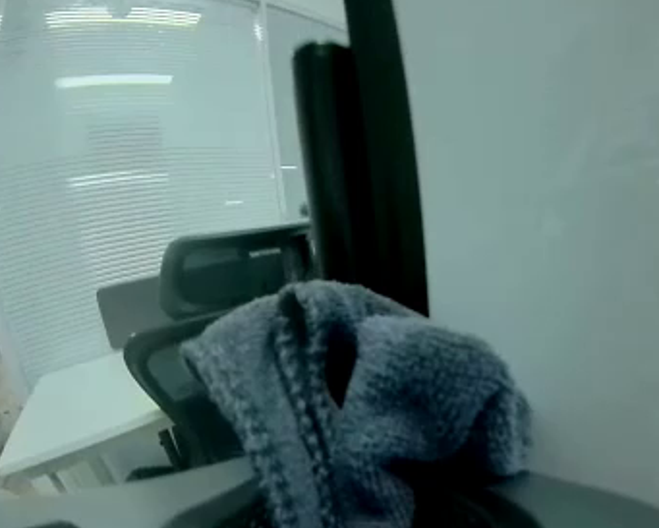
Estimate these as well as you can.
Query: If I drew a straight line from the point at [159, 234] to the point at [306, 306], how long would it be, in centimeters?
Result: 130.0
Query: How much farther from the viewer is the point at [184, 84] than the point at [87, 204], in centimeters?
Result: 20.0
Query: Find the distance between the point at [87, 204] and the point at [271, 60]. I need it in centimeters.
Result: 114.1
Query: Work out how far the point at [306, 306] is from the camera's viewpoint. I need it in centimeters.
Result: 7.9
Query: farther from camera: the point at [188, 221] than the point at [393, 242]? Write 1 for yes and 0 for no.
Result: 1
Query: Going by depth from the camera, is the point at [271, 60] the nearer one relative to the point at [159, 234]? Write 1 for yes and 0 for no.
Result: 0
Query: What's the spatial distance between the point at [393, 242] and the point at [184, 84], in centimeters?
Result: 151.8
